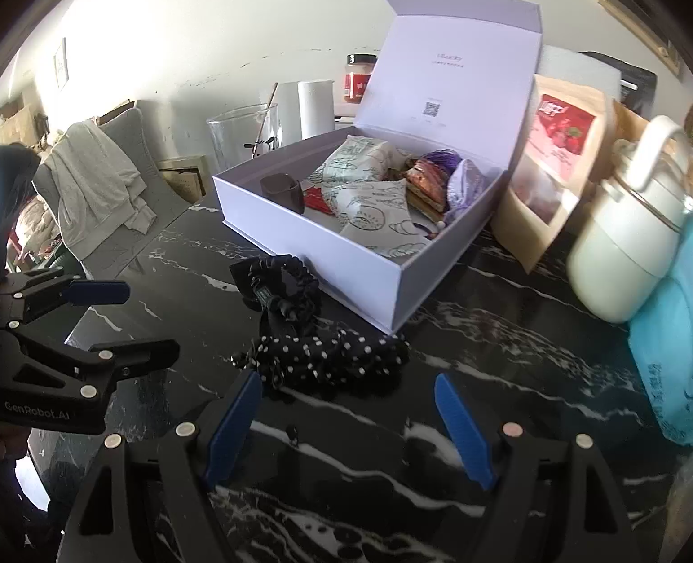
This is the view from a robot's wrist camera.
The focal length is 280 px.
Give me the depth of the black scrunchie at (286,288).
Around 20.0 cm.
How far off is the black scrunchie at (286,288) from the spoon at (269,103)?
Around 24.7 cm.
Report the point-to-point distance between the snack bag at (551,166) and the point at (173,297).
Around 34.3 cm.
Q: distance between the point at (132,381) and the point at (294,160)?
Around 29.1 cm.
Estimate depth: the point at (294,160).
Around 31.1 cm.
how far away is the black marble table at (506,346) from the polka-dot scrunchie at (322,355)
Around 12.9 cm.
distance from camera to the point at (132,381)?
Around 15.1 cm.
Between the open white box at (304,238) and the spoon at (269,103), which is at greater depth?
The spoon.
